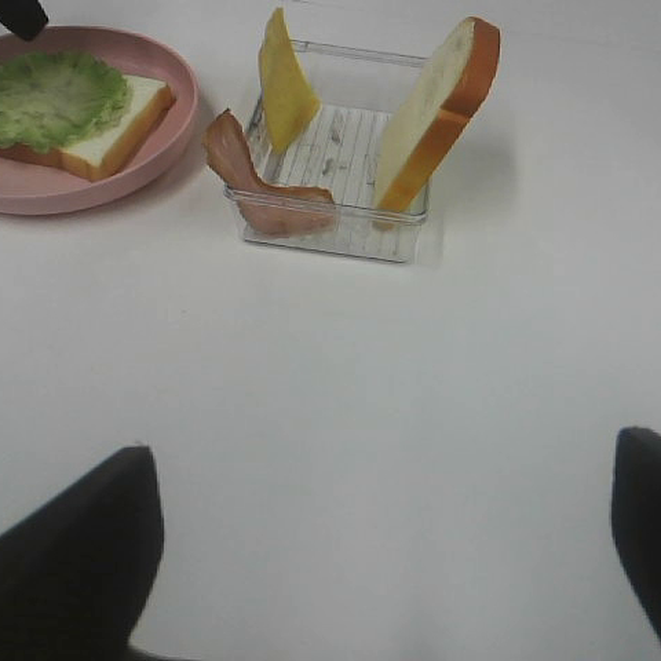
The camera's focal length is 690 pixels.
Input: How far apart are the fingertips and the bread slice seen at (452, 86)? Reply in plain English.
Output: 34.2 centimetres.
